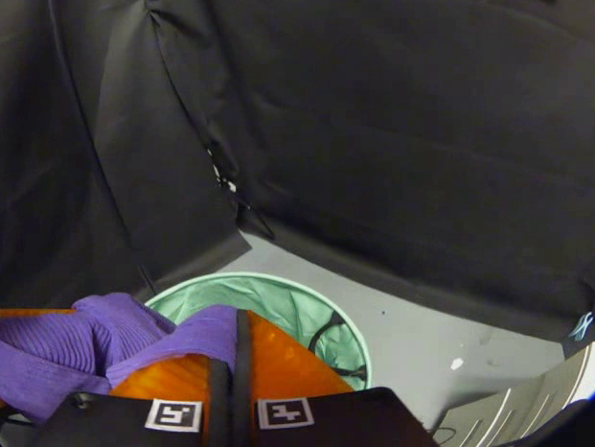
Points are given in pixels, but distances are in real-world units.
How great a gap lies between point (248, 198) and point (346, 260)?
41.9cm

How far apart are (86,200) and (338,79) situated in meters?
0.775

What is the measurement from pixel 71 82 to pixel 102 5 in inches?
10.93

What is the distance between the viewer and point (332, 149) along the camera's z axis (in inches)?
30.29

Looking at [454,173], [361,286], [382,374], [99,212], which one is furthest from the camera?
[361,286]

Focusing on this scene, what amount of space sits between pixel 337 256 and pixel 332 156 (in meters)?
0.418

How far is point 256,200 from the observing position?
3.444ft

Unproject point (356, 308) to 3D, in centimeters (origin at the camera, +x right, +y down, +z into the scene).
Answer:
(22.3, 34.4, 105.7)

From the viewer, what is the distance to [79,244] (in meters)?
0.752

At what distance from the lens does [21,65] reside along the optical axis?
1.372ft

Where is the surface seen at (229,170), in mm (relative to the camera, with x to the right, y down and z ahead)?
(-224, -200, 984)

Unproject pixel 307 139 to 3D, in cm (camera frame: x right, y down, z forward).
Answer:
(3.1, -24.8, 78.5)

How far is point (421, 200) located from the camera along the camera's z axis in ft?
2.472

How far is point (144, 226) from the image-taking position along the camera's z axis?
89.2 cm

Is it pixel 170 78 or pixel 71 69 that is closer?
pixel 71 69

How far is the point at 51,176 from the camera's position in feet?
2.018

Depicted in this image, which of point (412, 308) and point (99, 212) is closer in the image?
point (99, 212)

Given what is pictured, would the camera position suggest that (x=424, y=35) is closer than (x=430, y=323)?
Yes

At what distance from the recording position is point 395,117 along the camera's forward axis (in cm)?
63.2

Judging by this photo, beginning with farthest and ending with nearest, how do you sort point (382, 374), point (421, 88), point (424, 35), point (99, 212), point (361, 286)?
point (361, 286) > point (382, 374) > point (99, 212) > point (421, 88) > point (424, 35)

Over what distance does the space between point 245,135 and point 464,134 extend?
611 millimetres

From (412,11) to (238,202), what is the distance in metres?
0.884

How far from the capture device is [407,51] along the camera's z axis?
509mm
